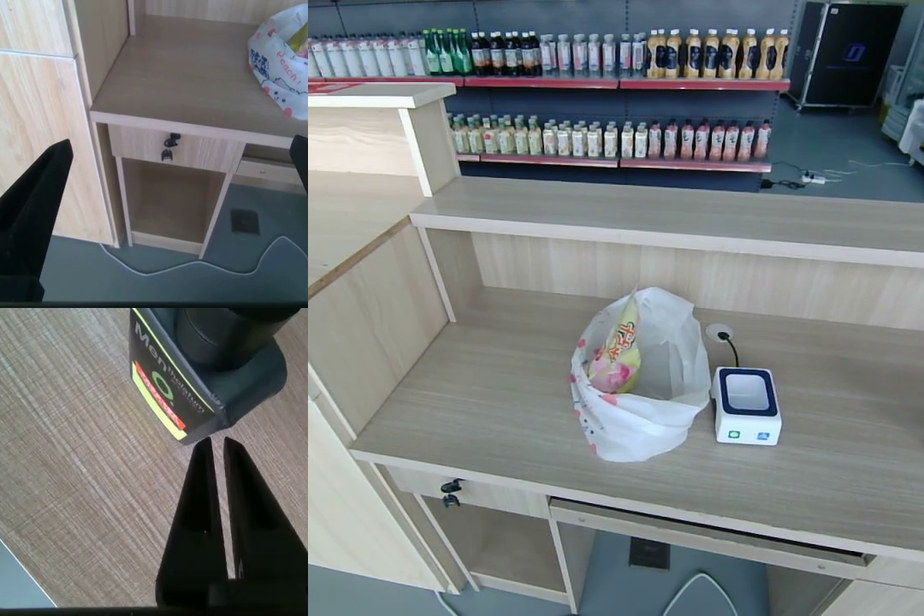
**Question:** From where this photo was taken, how far away is the point at (139, 557) in cm? Use a full sentence.
**Answer:** From the look of it, the point at (139, 557) is 19.8 cm from the camera.

**Question:** Give me the range from the camera to the point at (52, 421). In cm, please. Use a full sentence.
**Answer:** The point at (52, 421) has a depth from the camera of 19.4 cm.

**Question:** depth of the point at (90, 361)
In cm, please. Use a full sentence.
**Answer:** From the viewpoint of this photo, the point at (90, 361) is 19.4 cm away.

